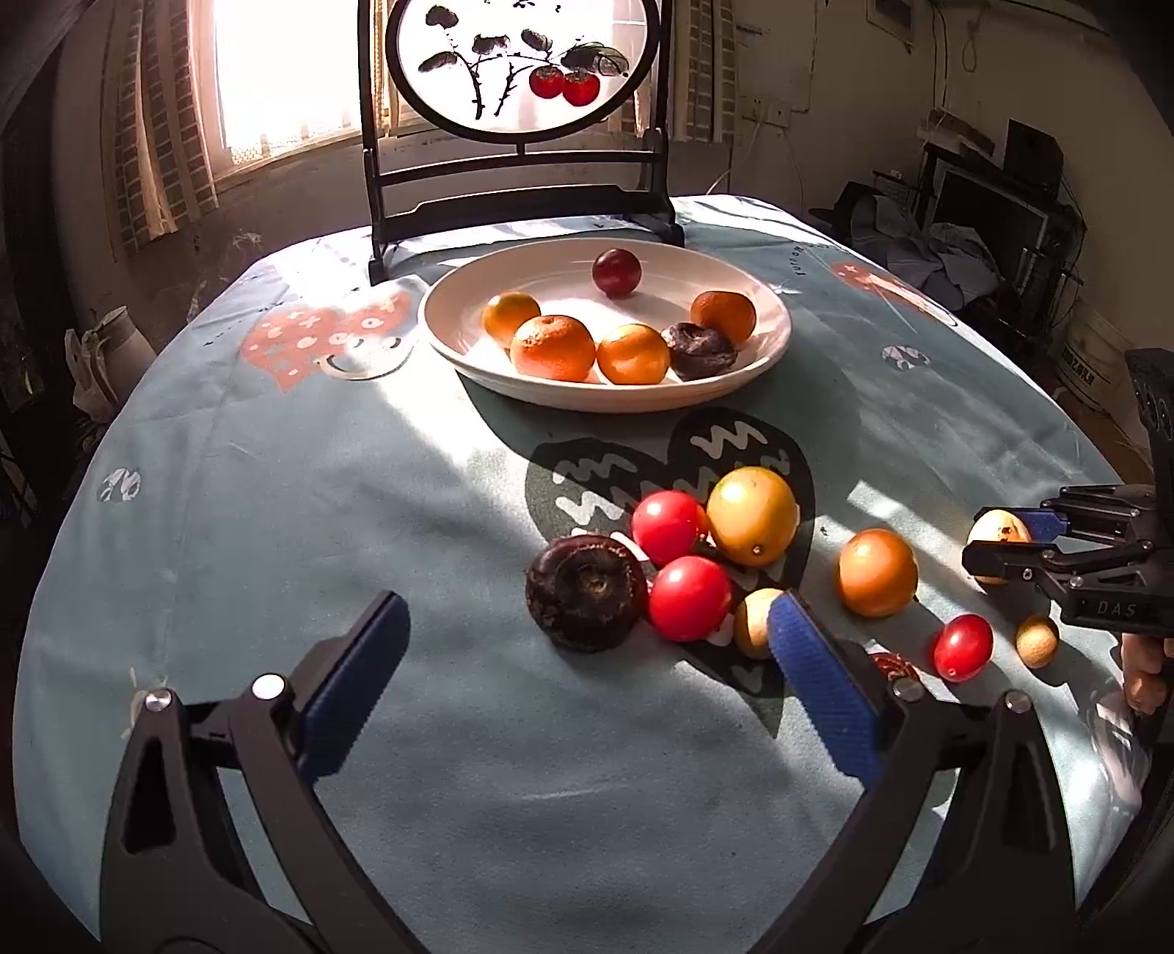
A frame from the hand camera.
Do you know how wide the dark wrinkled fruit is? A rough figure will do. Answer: 0.04m wide.
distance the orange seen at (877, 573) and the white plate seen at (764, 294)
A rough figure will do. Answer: approx 0.24m
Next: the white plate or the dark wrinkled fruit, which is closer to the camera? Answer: The closer one is the dark wrinkled fruit.
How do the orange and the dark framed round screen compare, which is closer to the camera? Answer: Pretty sure it's the orange.
